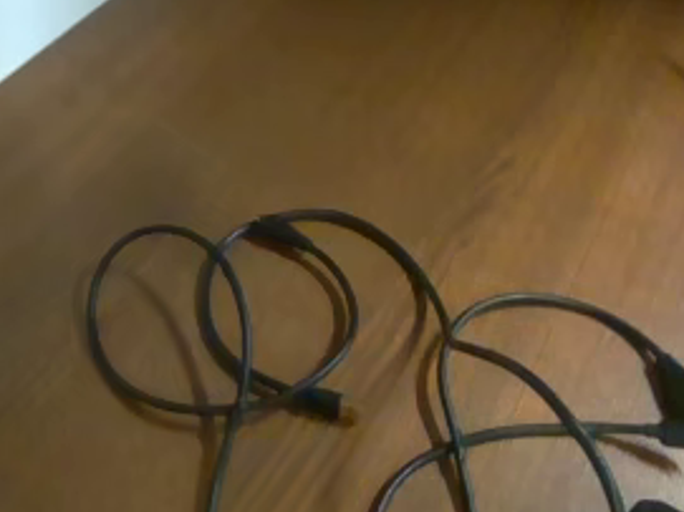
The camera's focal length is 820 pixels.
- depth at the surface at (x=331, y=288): 54.4 centimetres.
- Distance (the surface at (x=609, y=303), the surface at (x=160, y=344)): 28.6 centimetres.
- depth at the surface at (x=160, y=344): 50.5 centimetres.
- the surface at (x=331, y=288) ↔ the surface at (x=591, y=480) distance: 19.1 centimetres.
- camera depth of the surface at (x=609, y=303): 54.7 centimetres.
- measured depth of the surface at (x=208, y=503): 43.3 centimetres.
